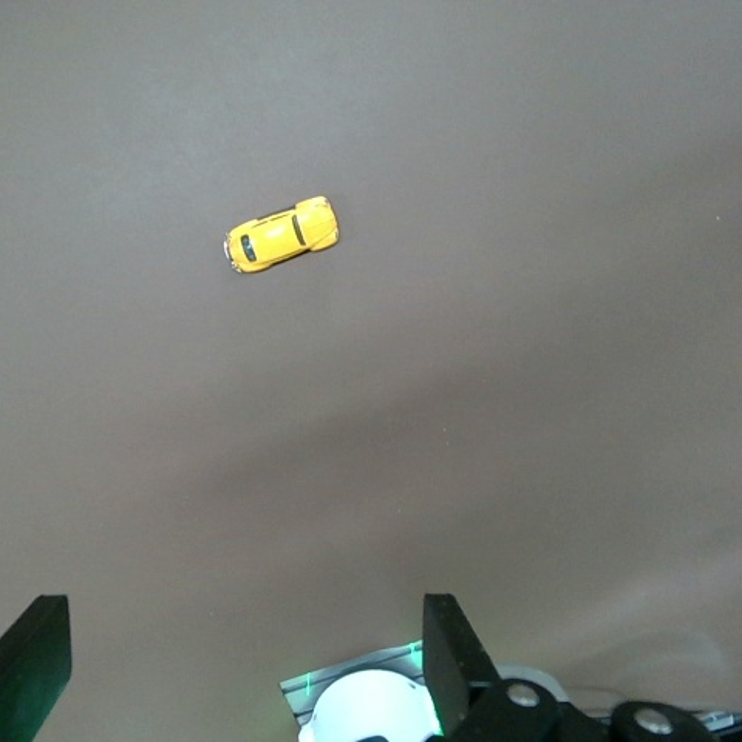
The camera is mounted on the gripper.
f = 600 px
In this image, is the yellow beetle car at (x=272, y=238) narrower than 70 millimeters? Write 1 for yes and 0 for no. 1
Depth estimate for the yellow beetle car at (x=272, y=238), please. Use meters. 0.566
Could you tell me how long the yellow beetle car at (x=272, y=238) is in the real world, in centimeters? 11.0
